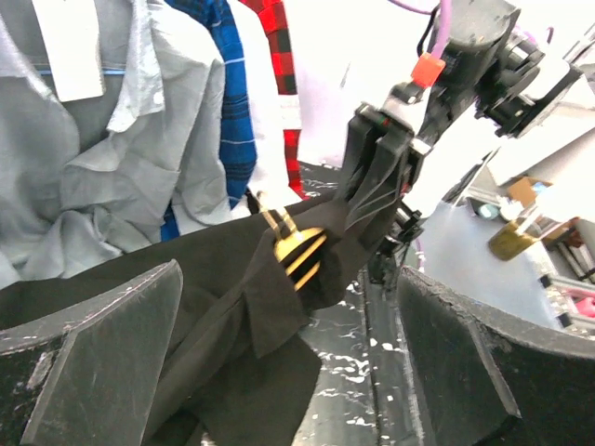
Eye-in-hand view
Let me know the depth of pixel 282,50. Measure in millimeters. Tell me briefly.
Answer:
About 582 mm.
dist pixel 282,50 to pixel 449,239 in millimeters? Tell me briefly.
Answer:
~613 mm
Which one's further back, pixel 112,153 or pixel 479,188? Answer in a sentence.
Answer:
Pixel 479,188 is farther.
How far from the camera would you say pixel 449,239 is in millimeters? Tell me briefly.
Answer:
909 mm from the camera.
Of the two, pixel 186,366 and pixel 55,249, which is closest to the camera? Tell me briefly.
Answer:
Going with pixel 186,366.
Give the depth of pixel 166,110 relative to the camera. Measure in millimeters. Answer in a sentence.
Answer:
It's 439 mm away.
